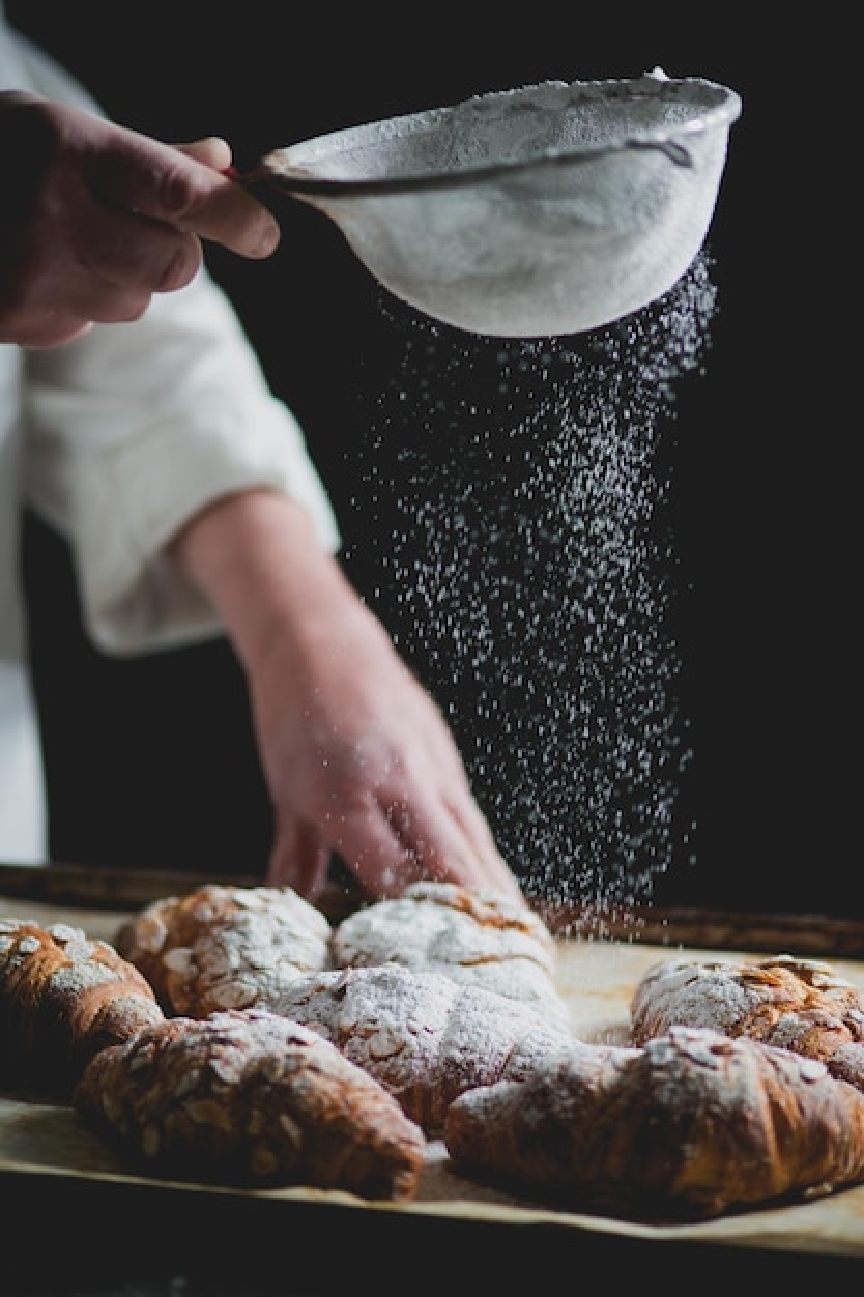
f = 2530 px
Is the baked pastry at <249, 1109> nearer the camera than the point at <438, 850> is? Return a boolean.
true
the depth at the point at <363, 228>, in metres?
approximately 0.986 metres
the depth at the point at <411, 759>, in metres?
approximately 1.224 metres
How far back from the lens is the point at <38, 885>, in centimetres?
approximately 125.2 centimetres
